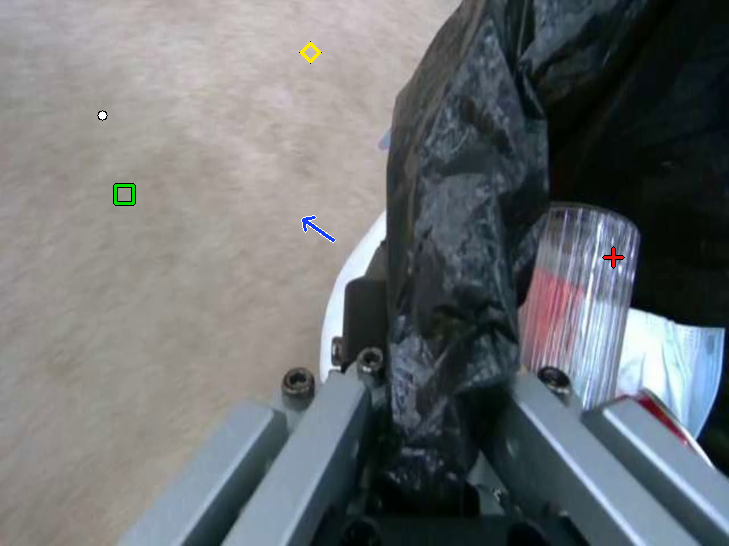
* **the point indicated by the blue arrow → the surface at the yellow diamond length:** 25.8 cm
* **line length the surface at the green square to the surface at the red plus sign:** 50.5 cm
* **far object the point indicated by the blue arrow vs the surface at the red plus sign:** the point indicated by the blue arrow
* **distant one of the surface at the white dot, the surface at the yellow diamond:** the surface at the yellow diamond
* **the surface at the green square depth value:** 45.4 cm
